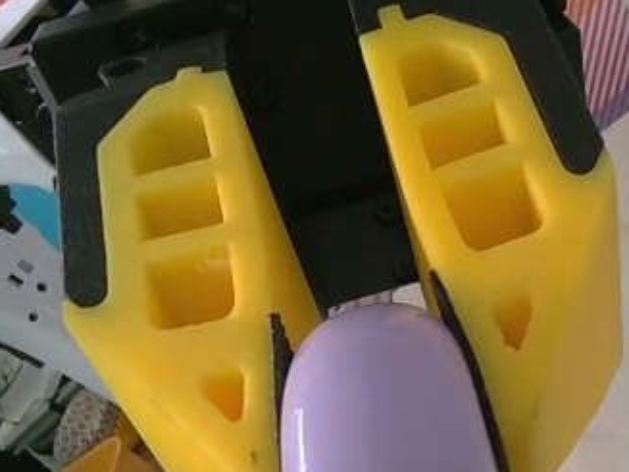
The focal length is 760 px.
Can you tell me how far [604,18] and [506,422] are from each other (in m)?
0.700

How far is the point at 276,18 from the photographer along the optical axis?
0.421 feet

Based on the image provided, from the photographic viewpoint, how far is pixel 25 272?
1.516 feet

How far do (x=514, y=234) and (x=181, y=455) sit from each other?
0.048 meters

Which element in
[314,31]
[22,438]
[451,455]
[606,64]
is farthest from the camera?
[22,438]

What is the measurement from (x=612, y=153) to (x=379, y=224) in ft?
1.864

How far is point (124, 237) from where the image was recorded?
98mm

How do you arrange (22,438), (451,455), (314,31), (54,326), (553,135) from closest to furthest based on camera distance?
(451,455) → (553,135) → (314,31) → (54,326) → (22,438)

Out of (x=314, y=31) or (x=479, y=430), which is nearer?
(x=479, y=430)

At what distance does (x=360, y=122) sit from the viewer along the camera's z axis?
13.8 cm

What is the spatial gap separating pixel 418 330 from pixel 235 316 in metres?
0.023

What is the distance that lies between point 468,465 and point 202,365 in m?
0.033

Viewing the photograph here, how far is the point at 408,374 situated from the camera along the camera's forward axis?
71 mm

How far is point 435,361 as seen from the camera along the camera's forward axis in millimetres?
73

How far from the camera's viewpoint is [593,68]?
71.7 cm

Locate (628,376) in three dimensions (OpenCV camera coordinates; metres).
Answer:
(0.208, 0.093, 0.475)

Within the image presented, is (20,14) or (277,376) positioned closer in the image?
(277,376)

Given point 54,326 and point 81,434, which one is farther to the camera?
point 81,434

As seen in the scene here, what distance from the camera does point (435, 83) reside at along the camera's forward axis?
10.7 cm

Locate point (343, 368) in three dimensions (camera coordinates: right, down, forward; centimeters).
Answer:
(0.3, 1.3, 7.2)

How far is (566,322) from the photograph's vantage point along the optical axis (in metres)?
0.080

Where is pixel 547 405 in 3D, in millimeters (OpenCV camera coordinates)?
(25, 18, 78)
